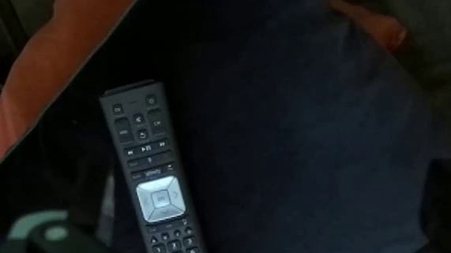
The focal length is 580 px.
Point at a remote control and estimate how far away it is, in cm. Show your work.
Pixel: (136, 109)
Edges: (132, 199), (186, 185)
Span in pixels = sqrt((186 - 132)**2 + (199 - 185)**2) = 56 px
True span ~ 4.4 cm
Distance = focal length * true span / span in pixels = 580 * 4.4 / 56 = 45.6 cm
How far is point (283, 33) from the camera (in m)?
0.464
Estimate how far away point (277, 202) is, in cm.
48.8
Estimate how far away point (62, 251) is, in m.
0.109
